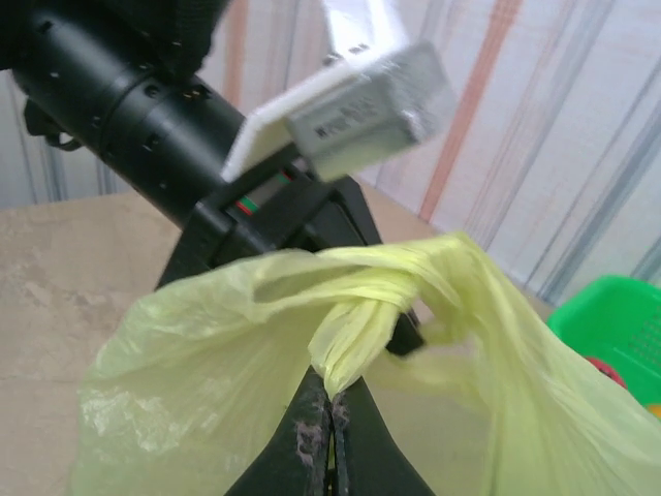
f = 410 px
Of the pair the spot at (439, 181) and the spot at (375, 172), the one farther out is the spot at (375, 172).
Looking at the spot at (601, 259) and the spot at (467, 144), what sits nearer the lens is the spot at (601, 259).
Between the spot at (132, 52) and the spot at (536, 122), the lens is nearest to the spot at (132, 52).
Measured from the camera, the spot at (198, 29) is 15 centimetres away.
